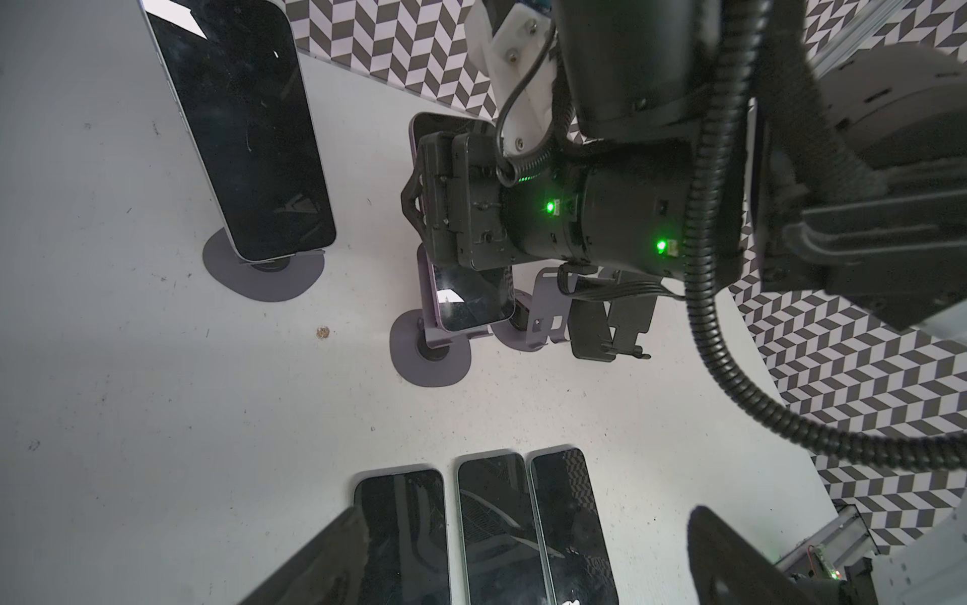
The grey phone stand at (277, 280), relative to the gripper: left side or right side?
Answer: left
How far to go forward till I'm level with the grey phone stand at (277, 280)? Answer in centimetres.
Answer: 23.0
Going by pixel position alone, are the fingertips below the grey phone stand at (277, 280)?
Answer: yes
